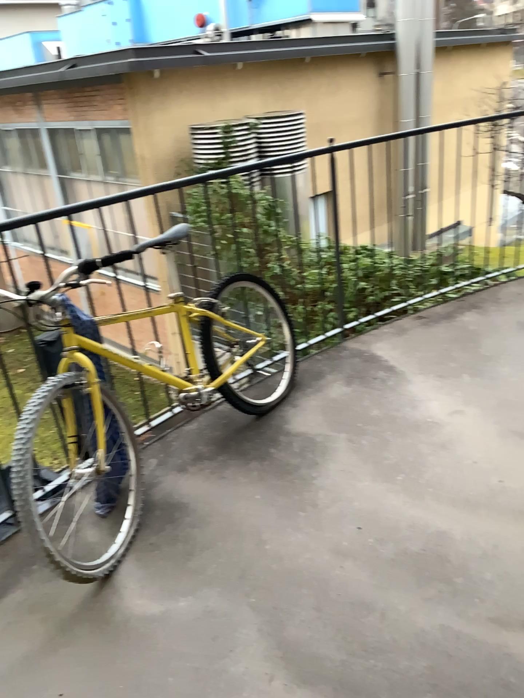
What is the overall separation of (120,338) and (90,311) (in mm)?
167

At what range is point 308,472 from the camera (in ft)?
7.15

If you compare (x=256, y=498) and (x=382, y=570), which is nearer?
(x=382, y=570)

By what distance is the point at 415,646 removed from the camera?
1.50 metres

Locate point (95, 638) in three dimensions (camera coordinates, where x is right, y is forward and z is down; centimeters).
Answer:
(-45, 159, 81)

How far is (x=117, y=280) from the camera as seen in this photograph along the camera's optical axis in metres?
2.14

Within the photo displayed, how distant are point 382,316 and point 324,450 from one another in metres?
1.26

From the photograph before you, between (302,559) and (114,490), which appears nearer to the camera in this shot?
(302,559)

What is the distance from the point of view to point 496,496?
1.96 metres

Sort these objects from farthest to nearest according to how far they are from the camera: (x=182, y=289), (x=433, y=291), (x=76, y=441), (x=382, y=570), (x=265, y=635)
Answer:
1. (x=433, y=291)
2. (x=182, y=289)
3. (x=76, y=441)
4. (x=382, y=570)
5. (x=265, y=635)

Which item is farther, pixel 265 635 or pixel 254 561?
pixel 254 561

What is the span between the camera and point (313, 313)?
3086 millimetres

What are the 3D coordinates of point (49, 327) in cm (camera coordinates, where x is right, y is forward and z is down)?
(-68, 187, -5)

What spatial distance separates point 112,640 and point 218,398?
1.23m

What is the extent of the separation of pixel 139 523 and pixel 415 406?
126 centimetres

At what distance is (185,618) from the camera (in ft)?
5.33

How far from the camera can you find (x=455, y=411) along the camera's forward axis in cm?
245

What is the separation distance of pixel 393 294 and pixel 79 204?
2.02m

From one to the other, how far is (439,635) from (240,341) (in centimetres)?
150

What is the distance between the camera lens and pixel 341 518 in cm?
194

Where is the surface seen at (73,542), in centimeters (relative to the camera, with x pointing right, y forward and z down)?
(-62, 191, 66)

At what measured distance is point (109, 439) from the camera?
2.07m

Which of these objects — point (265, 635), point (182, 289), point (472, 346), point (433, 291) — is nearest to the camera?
point (265, 635)
